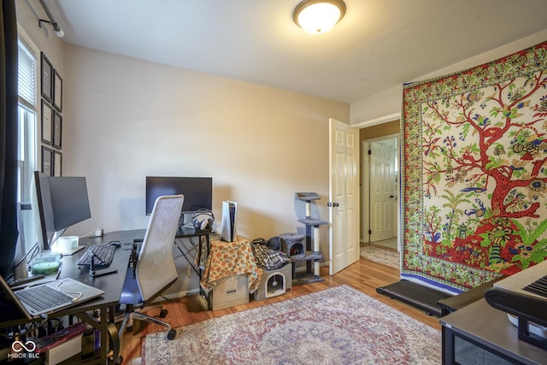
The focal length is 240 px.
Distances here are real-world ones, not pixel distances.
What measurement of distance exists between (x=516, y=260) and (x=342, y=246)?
176 cm

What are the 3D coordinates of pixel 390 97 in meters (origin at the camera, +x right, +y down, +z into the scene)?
(1.61, -1.17, 3.29)

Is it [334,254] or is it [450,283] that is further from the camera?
[334,254]

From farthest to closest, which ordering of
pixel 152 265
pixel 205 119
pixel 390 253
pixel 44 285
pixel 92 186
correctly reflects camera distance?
pixel 390 253, pixel 205 119, pixel 92 186, pixel 152 265, pixel 44 285

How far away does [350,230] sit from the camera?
3613 millimetres

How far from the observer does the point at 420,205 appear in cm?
285

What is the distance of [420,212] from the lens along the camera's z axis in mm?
2854

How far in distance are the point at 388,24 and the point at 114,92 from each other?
8.54ft

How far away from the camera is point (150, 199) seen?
2.36m

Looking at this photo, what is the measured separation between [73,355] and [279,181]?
2.54 meters

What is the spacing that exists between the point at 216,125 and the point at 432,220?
9.02 ft

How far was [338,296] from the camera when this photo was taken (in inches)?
103

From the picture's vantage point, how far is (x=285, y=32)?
2027mm

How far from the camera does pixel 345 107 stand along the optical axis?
12.9 feet

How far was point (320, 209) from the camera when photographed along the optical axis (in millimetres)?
3678

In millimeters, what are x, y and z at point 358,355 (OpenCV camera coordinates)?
(612, 1242, 1718)

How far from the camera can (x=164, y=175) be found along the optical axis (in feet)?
8.46

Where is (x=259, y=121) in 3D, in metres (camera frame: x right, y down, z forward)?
(-0.19, -0.80, 3.16)

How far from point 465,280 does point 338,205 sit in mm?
1512

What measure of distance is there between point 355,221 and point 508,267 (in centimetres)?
178

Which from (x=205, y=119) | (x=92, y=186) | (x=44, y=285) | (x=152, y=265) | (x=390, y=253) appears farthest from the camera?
(x=390, y=253)

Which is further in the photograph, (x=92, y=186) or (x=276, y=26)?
(x=92, y=186)

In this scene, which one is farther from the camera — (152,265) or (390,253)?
(390,253)
